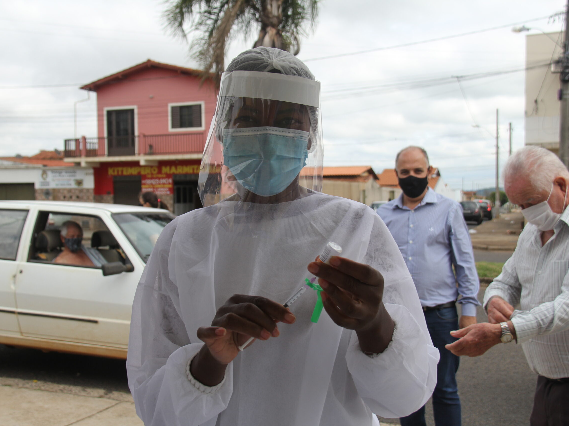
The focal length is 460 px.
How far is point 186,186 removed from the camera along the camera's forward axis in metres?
22.4

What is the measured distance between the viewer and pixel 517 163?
241 centimetres

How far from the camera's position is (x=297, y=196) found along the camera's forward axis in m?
1.36

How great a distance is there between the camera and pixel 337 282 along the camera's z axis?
97 cm

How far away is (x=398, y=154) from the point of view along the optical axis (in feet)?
12.4

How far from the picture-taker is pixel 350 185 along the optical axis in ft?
11.1

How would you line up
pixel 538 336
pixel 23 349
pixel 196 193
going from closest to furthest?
pixel 538 336 → pixel 23 349 → pixel 196 193

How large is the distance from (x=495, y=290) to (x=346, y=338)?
168 cm

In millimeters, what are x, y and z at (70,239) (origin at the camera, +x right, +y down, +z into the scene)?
(-2270, 280, 4836)

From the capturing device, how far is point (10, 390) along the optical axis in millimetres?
4093

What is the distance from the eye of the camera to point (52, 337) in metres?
4.41

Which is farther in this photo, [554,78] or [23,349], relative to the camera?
[554,78]

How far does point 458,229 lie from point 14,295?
13.6ft

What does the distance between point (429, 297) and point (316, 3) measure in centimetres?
942

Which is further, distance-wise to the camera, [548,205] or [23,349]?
[23,349]

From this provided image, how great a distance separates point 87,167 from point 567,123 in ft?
67.1

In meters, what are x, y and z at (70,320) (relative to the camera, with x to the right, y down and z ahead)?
(-2.03, 1.02, 4.33)

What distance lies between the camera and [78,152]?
22662 mm

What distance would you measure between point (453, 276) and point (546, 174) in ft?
3.85

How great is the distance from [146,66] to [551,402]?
22.4m

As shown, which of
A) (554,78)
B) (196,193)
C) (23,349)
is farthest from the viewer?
(196,193)

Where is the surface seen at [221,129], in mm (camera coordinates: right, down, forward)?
(-187, -250, 1370)
